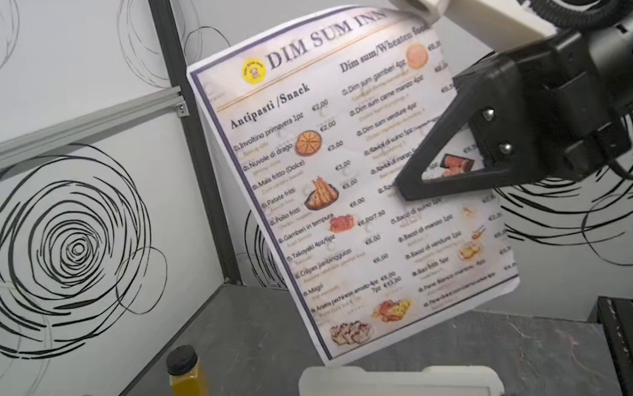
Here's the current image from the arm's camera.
Question: The yellow bottle at 189,395 or the menu at 321,199, farther from camera? Reply in plain English.
Answer: That would be the yellow bottle.

Question: From the camera's viewpoint, is the spot at 215,118 closer in than the spot at 148,392? (yes/no)
Answer: yes

Question: Give me the range from the camera to the spot at 632,250. Use centimetres. A rough figure will do. Reply in plain English.
Answer: The camera is 64 cm from the spot at 632,250.

Question: Give the 3D distance separating the menu at 321,199 and the spot at 367,186. Use centimetres. A rough figure will do. Reply in plain English.
Answer: My estimate is 3 cm.

Question: Give me the depth of the spot at 367,186. Use centimetres. A rough figure will do. Reply in plain English.
Answer: I'd estimate 25 cm.

Question: What's the z-distance of the spot at 94,145 from the camera (centimetres)? A rough figure will do. Reply in plain English.
Answer: It's about 67 cm away.

